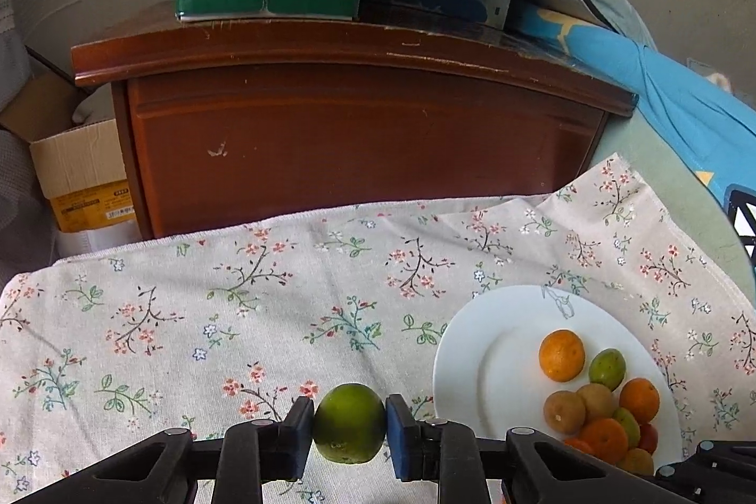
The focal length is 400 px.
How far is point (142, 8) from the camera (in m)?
0.418
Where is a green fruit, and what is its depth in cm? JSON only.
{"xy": [348, 423], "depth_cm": 13.5}
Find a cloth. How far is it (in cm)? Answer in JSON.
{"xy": [165, 325], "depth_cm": 24.1}
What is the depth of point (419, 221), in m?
0.339
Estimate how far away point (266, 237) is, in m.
0.295
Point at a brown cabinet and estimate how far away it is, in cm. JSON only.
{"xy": [352, 138], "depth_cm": 28.5}
